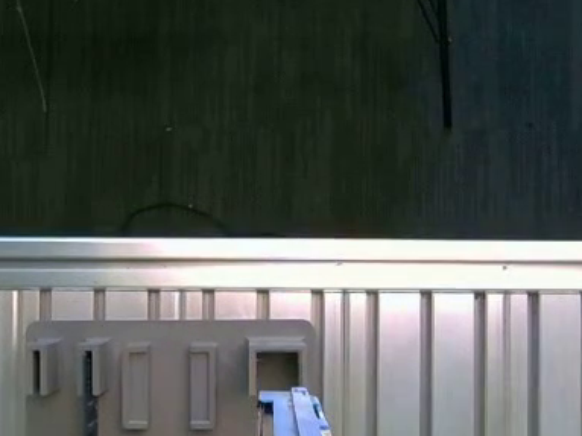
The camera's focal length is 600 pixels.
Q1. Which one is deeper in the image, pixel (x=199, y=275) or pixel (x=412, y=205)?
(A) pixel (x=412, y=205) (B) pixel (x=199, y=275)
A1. A

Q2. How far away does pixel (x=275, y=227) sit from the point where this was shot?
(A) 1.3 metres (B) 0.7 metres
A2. A

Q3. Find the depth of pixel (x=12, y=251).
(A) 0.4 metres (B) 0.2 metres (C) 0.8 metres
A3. A

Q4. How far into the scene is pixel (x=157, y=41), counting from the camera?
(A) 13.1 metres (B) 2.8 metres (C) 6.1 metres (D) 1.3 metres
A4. D

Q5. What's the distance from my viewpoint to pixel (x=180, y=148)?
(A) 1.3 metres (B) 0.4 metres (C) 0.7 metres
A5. A

